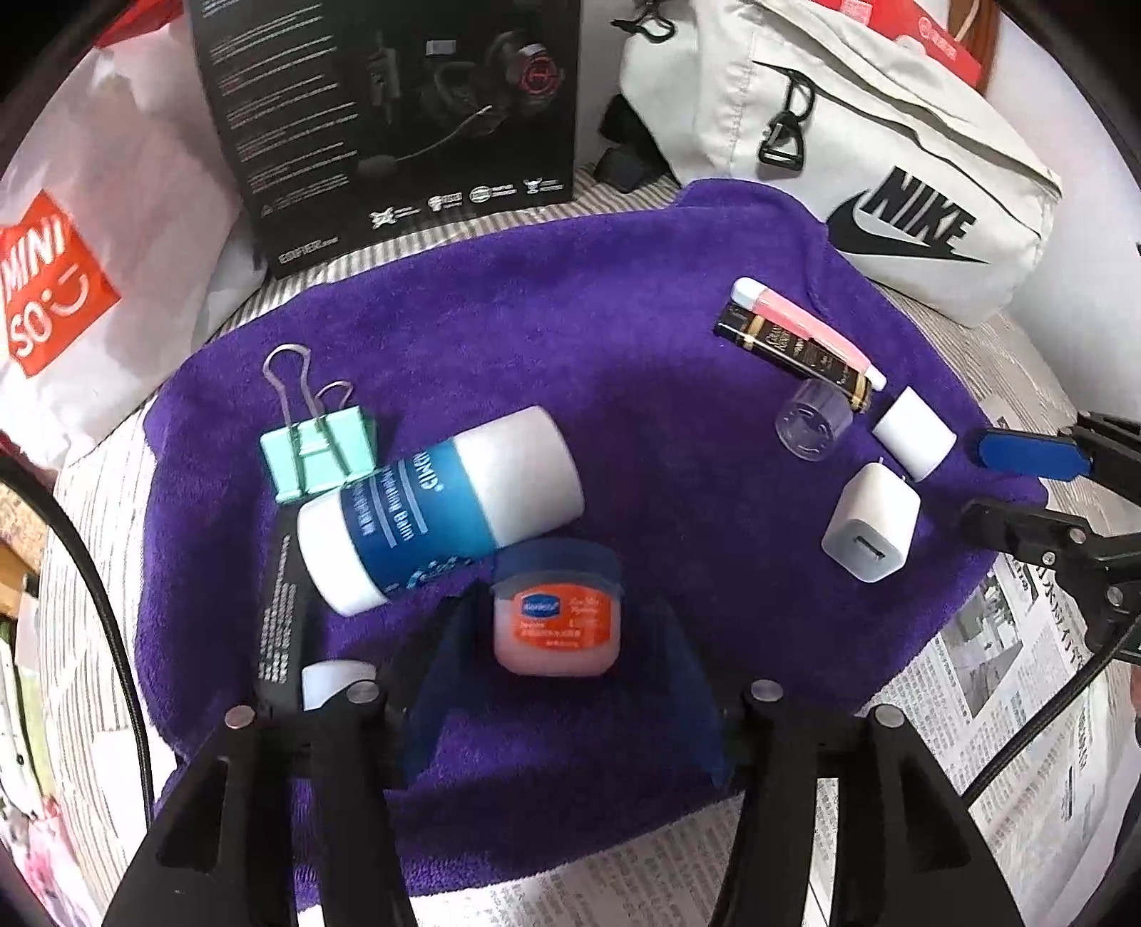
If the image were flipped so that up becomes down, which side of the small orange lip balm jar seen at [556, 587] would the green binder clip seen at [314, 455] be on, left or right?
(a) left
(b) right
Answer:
a
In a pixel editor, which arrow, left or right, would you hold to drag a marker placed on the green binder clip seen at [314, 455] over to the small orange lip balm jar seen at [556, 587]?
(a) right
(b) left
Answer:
a
